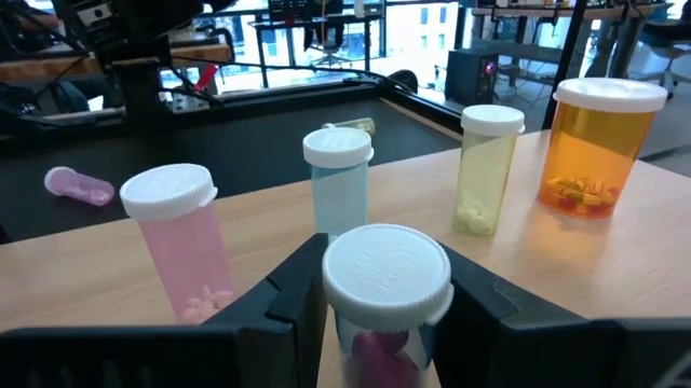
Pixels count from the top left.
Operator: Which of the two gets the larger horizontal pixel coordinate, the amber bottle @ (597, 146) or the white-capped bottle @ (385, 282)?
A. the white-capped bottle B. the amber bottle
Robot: B
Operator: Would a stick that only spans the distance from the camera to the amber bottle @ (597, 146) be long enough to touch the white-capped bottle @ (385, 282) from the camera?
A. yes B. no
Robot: A
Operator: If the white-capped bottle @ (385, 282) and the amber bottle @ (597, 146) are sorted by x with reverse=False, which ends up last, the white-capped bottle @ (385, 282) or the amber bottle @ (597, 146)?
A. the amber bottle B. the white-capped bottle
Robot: A
